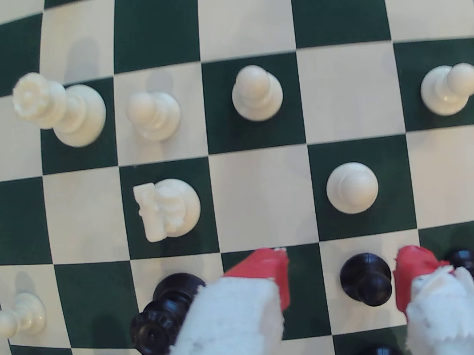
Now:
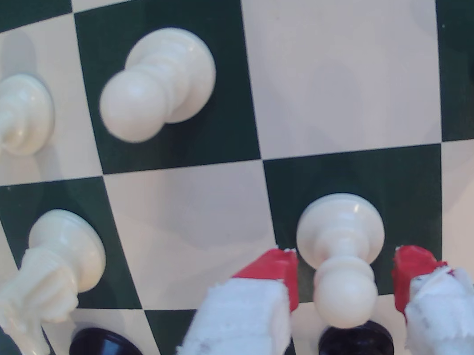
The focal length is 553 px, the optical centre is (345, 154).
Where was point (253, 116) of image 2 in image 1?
[302, 120]
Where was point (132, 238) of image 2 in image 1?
[222, 199]
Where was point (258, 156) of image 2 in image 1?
[304, 142]
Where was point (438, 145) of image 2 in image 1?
[404, 135]
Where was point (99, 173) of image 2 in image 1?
[206, 154]
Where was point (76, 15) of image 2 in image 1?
[202, 63]
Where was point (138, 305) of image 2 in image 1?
[217, 249]
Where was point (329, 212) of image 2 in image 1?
[345, 171]
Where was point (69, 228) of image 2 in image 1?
[182, 186]
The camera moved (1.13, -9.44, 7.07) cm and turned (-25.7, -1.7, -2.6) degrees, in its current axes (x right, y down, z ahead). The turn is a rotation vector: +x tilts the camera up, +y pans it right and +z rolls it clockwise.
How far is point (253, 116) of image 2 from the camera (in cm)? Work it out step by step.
Match in image 1: (302, 120)
Lens distortion: small
With the camera's turn undone = (302, 120) rotated by (25.7, 1.7, 2.6) degrees = (322, -157)
Shift in y = -157 − 116 = -273 px
Pixels from centre = -157 − 154 = -311 px
Depth = (focal length × move down − pixels from centre × move ahead) ÷ shift = (553 × (-9.44) − (-311) × 7.07) ÷ (-273) = (-5220.32 − (-2198.77)) ÷ (-273) = -3021.55 ÷ (-273) = 11.1 cm
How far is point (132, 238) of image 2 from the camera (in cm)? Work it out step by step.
Match in image 1: (222, 199)
Lens distortion: too large to triangulate
Estimated depth ≈ 12.0 cm
